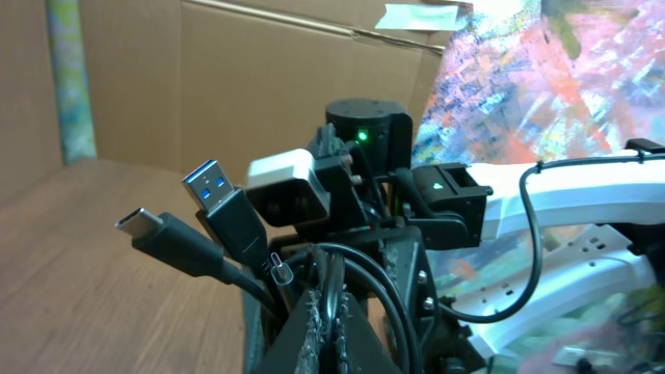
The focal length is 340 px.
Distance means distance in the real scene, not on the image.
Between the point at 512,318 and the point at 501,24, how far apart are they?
0.677m

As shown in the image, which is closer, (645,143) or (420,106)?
(645,143)

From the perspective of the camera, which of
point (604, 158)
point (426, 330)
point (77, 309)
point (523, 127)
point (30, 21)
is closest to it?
point (426, 330)

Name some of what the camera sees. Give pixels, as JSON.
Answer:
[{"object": "blue tongue", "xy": [200, 171]}]

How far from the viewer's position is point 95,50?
2.469 ft

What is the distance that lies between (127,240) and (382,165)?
0.570 metres

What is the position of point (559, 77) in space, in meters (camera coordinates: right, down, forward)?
(0.557, -0.271, 0.824)

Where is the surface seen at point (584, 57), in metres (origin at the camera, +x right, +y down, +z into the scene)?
(0.606, -0.314, 0.807)

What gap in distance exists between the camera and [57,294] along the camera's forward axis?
0.502m

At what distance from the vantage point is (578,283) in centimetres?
35.0

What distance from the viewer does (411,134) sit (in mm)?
271

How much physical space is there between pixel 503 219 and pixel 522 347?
129.4cm

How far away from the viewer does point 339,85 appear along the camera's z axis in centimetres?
79.3

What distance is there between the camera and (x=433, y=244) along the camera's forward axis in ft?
0.943

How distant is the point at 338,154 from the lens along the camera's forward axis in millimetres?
202

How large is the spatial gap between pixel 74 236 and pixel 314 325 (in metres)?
0.716

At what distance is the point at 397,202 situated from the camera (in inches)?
11.57

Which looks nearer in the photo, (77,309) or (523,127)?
(77,309)
